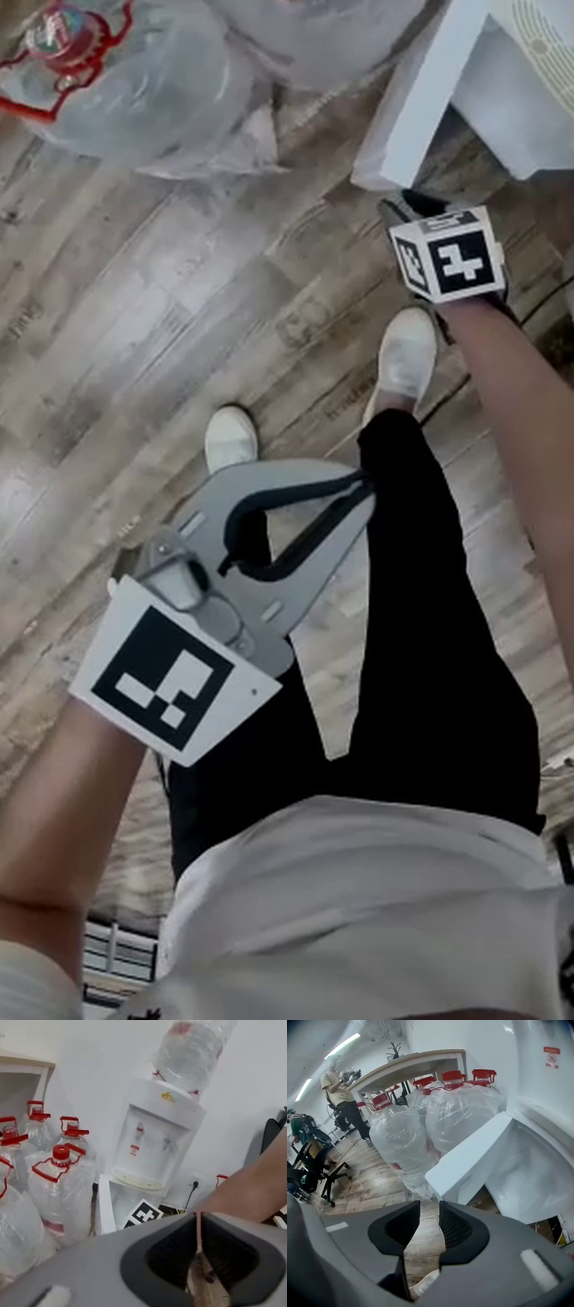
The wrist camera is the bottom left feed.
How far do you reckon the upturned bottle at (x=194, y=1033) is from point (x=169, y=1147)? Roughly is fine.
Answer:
448 millimetres.
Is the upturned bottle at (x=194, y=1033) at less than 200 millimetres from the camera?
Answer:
No.
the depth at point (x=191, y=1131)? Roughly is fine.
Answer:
462 millimetres.
